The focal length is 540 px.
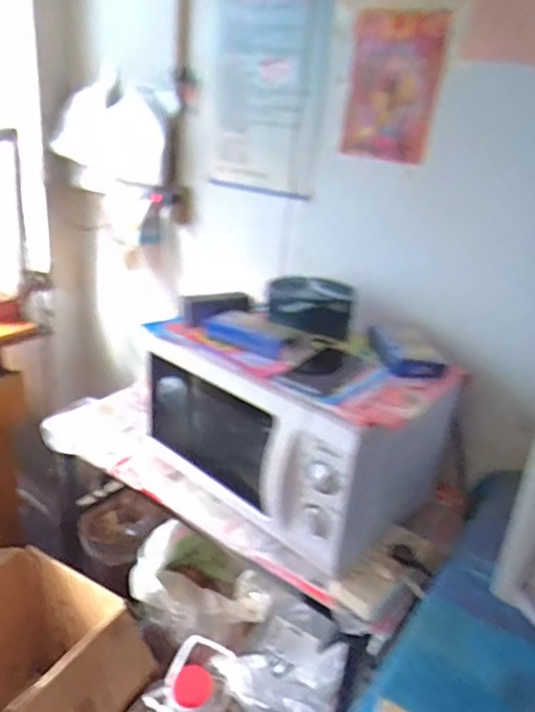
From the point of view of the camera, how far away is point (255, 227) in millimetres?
1273

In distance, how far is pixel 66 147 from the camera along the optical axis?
1.498 m

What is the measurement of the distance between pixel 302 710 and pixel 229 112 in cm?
126.1

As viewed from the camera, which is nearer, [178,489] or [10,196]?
[178,489]

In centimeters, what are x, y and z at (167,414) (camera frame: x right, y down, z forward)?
(-18.4, 10.8, 99.4)

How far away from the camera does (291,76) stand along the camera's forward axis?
1.156 metres

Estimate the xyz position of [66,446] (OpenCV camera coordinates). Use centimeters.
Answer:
(-43.4, 19.5, 116.3)

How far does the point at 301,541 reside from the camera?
0.819m

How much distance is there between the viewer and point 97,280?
1.619 metres

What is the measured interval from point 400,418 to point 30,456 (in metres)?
1.591

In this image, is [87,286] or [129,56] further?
[87,286]

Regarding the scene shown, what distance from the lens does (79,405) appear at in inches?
50.06

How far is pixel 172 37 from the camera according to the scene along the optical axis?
1331 millimetres

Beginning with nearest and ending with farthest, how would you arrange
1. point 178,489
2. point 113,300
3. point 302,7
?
1. point 178,489
2. point 302,7
3. point 113,300

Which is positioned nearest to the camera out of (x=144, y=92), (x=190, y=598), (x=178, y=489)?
(x=178, y=489)

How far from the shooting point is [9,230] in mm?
1556

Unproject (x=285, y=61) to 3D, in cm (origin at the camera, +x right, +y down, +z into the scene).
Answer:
(3.9, -63.8, 116.3)

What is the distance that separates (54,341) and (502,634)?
1.454 metres

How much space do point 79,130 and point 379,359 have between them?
1106 millimetres

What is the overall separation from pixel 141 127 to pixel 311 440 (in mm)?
1055

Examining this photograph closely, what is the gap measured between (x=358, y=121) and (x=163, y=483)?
83.6 cm

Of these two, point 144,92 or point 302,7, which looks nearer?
point 302,7

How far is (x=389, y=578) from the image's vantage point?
2.631 feet
